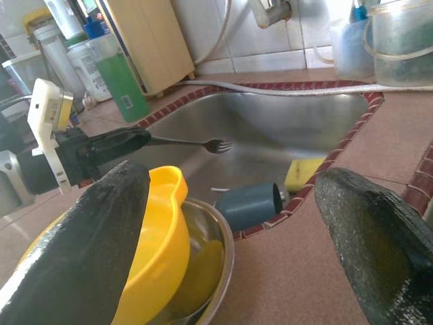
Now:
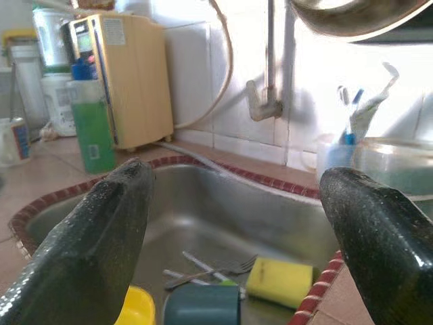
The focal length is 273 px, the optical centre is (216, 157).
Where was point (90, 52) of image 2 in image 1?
[97, 10]
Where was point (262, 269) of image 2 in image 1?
[297, 169]
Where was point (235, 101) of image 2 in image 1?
[243, 17]
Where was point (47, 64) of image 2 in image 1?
[67, 38]
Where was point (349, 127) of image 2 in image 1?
[356, 0]
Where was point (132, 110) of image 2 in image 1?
[150, 56]
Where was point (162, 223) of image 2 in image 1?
[203, 153]
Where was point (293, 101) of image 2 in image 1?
out of view
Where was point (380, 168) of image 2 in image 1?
[390, 33]
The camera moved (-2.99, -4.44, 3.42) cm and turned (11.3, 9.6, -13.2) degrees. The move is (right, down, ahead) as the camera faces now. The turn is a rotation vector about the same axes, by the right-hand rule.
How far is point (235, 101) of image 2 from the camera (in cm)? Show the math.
Match in image 1: (243, 17)
Lens distortion: small
Without the rotation = (243, 17) rotated by (-11.3, -9.6, 13.2) degrees = (220, 84)
Parallax in y = 84 - 101 = -17 px
Pixels from centre = 84 - 157 = -73 px
Depth = (focal length × move down - pixels from centre × move ahead) / parallax = (273 × (-4.44) - (-73) × 3.42) / (-17) = (-1212.12 - (-249.66)) / (-17) = -962.46 / (-17) = 56.6 cm
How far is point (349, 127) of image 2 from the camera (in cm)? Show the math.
Match in image 1: (356, 0)
Lens distortion: small
Without the rotation = (356, 0) rotated by (-11.3, -9.6, 13.2) degrees = (316, 98)
Parallax in x = 316 - 349 = -33 px
Pixels from centre = 316 - 216 = 100 px
Depth = (focal length × move right - pixels from centre × move ahead) / parallax = (273 × (-2.99) - 100 × 3.42) / (-33) = (-816.27 - 342) / (-33) = -1158.27 / (-33) = 35.1 cm
